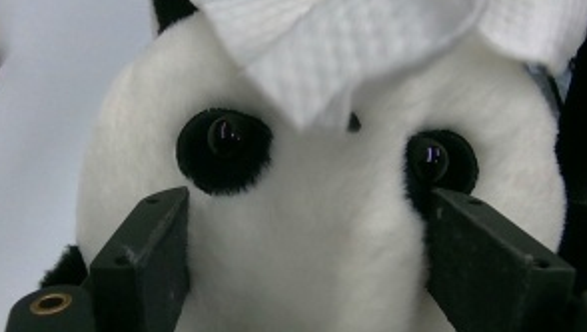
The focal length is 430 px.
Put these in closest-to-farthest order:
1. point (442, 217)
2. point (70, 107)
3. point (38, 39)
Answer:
point (442, 217) < point (70, 107) < point (38, 39)

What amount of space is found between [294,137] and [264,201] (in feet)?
0.051

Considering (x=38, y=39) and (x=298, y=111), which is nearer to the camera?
(x=298, y=111)

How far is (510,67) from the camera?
0.096m

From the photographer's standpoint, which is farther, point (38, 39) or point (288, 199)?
point (38, 39)

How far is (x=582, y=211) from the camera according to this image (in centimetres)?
41.8

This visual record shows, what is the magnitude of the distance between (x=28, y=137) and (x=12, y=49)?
0.270 feet

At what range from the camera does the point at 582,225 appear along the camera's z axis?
0.392m

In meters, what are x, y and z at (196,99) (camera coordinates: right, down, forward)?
(-0.021, -0.015, 0.095)

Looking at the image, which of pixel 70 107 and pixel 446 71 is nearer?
pixel 446 71

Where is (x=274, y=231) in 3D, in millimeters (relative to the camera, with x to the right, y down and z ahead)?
(-4, 14, 91)

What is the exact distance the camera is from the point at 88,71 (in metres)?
0.254

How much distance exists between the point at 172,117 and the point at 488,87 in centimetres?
6.8

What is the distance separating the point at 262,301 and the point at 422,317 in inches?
1.35

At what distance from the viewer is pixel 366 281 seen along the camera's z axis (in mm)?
89

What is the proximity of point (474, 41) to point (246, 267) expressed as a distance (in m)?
0.070

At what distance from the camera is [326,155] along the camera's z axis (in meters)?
0.102

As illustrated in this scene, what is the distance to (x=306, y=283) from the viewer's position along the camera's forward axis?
9.2cm

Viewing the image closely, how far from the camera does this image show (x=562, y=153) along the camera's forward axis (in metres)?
0.442

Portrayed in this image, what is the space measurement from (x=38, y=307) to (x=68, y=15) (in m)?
0.284

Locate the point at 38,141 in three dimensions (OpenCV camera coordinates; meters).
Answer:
(-0.133, -0.013, 0.219)

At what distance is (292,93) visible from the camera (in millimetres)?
96

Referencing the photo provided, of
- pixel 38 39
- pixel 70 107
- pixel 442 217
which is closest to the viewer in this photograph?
pixel 442 217
